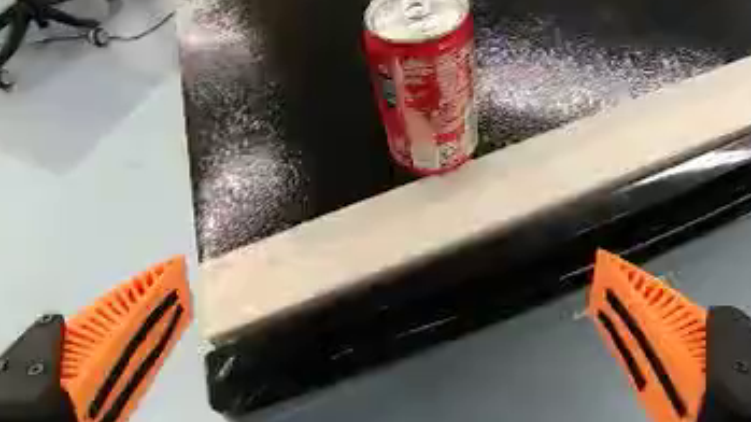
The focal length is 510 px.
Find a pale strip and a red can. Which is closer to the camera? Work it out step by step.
Pale strip: at (323, 257), depth ≈ 28.8 cm
Red can: at (420, 31), depth ≈ 25.2 cm
Depths: 25.2 < 28.8
Closer to the camera: red can
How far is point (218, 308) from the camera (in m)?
0.277
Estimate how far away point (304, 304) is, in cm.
27.1
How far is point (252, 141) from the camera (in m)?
0.365
